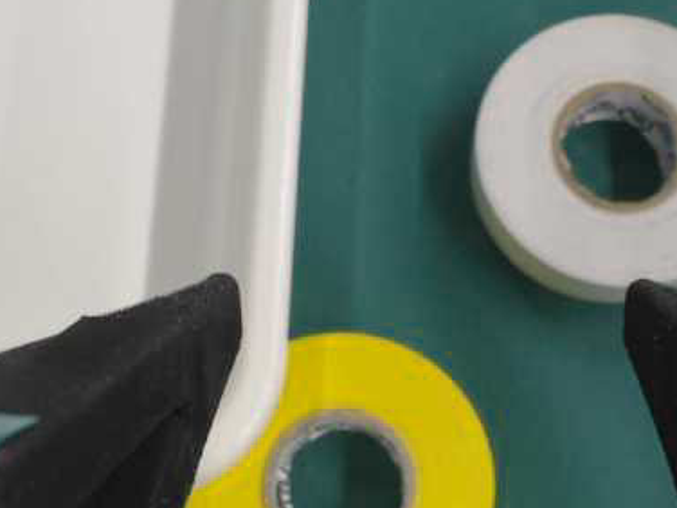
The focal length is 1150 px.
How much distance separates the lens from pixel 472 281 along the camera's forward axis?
0.30 m

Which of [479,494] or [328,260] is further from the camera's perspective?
[328,260]

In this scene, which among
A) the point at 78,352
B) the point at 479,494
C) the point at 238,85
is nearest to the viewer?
the point at 78,352

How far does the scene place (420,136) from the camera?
0.32m

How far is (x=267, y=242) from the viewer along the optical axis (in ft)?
0.87

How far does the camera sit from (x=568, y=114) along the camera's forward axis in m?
0.30

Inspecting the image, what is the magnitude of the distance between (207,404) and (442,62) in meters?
0.19

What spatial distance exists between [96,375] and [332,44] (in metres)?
0.22

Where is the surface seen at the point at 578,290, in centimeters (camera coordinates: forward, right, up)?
(29.1, 6.2, -0.9)

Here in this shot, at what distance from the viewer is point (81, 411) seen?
0.11 meters

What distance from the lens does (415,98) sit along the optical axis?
32.0cm

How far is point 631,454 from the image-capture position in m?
0.29

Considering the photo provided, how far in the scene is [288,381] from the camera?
280 mm

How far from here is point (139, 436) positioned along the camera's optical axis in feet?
0.42

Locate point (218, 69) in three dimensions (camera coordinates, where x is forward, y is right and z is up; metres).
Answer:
(0.318, -0.033, 0.051)

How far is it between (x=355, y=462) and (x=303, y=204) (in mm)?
71

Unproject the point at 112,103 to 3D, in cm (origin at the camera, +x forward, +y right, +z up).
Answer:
(31.7, -6.2, 4.1)

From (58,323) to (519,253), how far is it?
120 millimetres

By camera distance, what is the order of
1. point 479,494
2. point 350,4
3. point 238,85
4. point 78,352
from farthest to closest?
point 350,4
point 238,85
point 479,494
point 78,352

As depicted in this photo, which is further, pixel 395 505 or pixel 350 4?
pixel 350 4

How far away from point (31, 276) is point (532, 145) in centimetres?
13.5

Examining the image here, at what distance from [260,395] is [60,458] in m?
0.15
